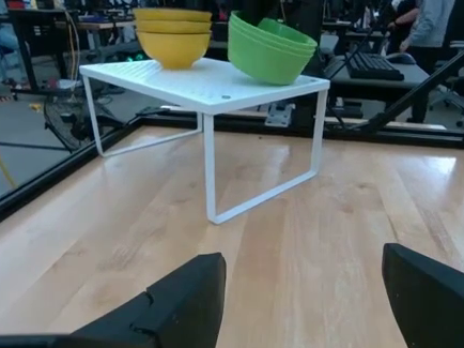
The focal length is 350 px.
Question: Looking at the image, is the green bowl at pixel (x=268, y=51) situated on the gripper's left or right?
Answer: left

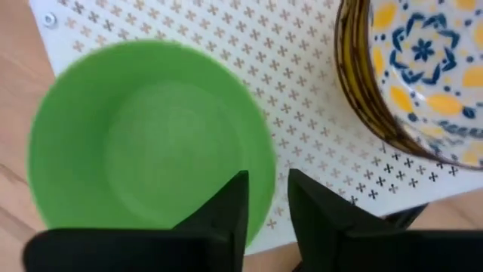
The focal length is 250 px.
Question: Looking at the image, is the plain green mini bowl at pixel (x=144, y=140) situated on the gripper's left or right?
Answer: left

